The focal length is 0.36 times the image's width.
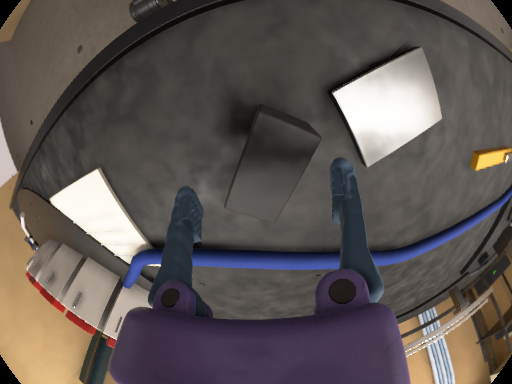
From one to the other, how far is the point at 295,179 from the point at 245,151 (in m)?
0.045

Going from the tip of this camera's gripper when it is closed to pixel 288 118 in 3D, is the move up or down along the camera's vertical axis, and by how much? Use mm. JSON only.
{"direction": "up", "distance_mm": 53}

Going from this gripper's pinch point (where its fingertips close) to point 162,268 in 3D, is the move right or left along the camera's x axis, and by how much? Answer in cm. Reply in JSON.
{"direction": "left", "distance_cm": 5.0}

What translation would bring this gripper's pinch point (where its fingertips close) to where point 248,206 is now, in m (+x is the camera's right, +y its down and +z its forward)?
(-0.011, 0.016, 0.023)

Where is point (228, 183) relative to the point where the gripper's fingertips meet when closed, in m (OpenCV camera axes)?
(-0.035, -0.006, 0.070)

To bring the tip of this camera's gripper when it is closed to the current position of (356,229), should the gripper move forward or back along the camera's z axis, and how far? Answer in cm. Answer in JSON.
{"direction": "back", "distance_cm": 6.6}

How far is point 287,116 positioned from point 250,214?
0.298 feet

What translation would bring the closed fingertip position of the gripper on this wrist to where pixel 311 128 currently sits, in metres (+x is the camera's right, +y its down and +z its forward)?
(0.040, -0.047, 0.000)

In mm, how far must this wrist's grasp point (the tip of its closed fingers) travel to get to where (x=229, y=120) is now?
78

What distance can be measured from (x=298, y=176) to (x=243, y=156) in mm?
45

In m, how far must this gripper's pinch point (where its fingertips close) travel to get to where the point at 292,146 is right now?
0.038

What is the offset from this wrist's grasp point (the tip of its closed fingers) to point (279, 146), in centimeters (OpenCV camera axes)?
(1.3, -2.9, -0.8)

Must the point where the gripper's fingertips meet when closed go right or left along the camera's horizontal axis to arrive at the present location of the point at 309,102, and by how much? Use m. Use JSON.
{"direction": "right", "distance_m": 0.046}

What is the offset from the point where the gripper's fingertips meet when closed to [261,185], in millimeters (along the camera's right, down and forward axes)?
(0, -2, 11)

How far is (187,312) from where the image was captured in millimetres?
53

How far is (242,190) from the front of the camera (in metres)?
0.150

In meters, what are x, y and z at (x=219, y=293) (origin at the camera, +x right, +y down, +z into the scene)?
(-0.083, 0.231, 0.367)

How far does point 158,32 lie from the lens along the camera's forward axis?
110mm

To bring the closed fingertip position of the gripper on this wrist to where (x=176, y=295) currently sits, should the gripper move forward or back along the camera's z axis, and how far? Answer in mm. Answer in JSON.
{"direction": "back", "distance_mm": 76}

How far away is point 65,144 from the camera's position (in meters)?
0.177
